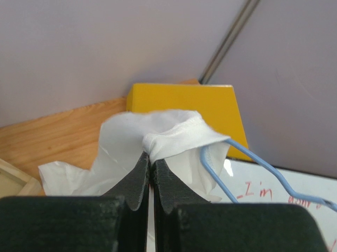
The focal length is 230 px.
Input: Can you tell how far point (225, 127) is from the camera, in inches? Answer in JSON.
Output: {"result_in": 23.4}
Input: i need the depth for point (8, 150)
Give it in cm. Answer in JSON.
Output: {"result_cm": 51.5}
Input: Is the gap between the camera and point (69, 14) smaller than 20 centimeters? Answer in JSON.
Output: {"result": false}
